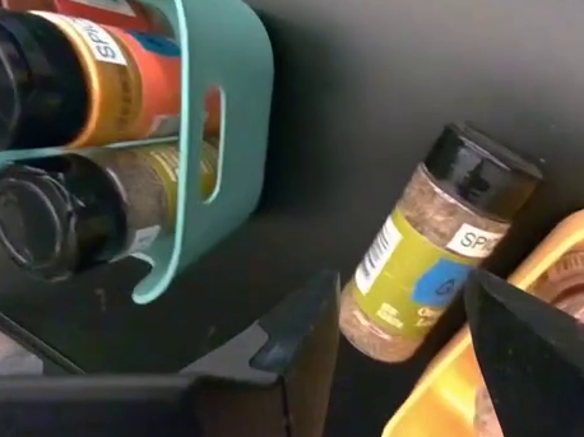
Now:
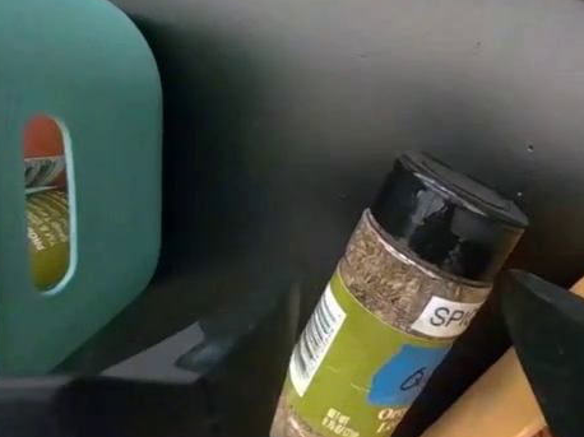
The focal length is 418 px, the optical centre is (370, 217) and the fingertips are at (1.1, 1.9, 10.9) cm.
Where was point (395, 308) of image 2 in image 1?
[438, 234]
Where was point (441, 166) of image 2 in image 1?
[480, 134]
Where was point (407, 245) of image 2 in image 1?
[451, 188]
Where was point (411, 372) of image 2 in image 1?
[444, 281]
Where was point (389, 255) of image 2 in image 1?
[437, 195]
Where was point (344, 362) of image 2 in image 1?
[397, 270]
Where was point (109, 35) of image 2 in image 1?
[246, 26]
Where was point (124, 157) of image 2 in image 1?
[250, 115]
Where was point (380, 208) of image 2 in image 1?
[432, 162]
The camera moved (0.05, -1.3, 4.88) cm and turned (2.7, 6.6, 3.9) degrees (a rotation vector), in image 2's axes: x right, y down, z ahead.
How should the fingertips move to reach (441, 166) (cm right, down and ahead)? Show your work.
Same point in image 1: (480, 134)
Lens distortion: small
Corrected for the turn = (480, 134) rotated by (-2.7, -6.6, -3.9) degrees = (424, 150)
Disparity in x = 424 − 441 = -17 px
Pixels from centre = 424 − 370 = 54 px
Depth = (focal length × move right − pixels from centre × move ahead) / disparity = (418 × 0.05 − 54 × 4.88) / (-17) = (20.9 − 263.52) / (-17) = -242.62 / (-17) = 14.3 cm
Right of the camera = (x − centre x) × depth / focal length = (441 − 370) × 14.3 / 418 = 2.4 cm
Down from the camera = (y − centre y) × depth / focal length = (166 − 217) × 14.3 / 418 = -1.7 cm
Offset = (right, down, depth) − fingertips = (2.4, -1.7, 14.3) − (1.1, 1.9, 10.9) = (1.3, -3.6, 3.4) cm
Between the fingers? no
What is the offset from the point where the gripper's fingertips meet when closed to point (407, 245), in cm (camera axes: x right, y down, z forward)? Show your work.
Same point in image 1: (451, 188)
Lens distortion: small
Corrected for the turn = (451, 188) rotated by (-2.7, -6.6, -3.9) degrees = (400, 204)
Disparity in y = 204 − 245 = -41 px
Pixels from centre = 204 − 217 = -13 px
Depth = (focal length × move down − pixels from centre × move ahead) / disparity = (418 × (-1.3) − (-13) × 4.88) / (-41) = (-543.4 − (-63.44)) / (-41) = -479.96 / (-41) = 11.7 cm
Right of the camera = (x − centre x) × depth / focal length = (407 − 370) × 11.7 / 418 = 1.0 cm
Down from the camera = (y − centre y) × depth / focal length = (245 − 217) × 11.7 / 418 = 0.8 cm
Offset = (right, down, depth) − fingertips = (1.0, 0.8, 11.7) − (1.1, 1.9, 10.9) = (-0.1, -1.1, 0.8) cm
Between the fingers? maybe
